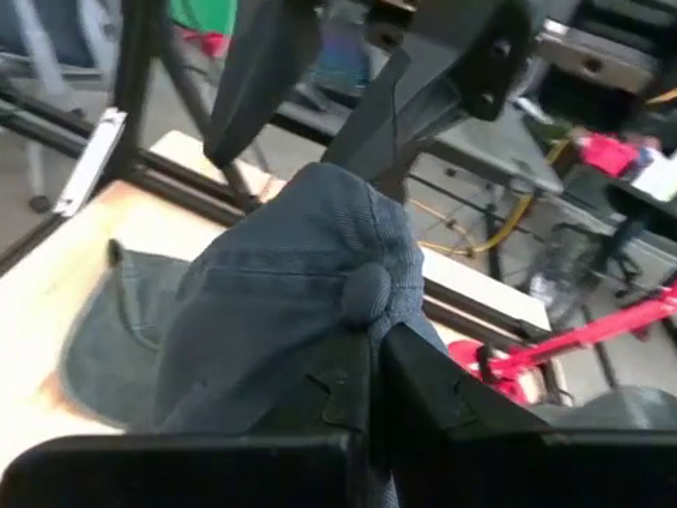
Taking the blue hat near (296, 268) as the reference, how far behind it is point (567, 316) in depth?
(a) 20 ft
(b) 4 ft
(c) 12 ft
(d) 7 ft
d
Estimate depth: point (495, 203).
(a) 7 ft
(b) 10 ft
b
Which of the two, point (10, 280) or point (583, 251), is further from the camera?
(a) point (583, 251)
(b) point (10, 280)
a
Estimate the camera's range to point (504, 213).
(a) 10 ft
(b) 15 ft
a
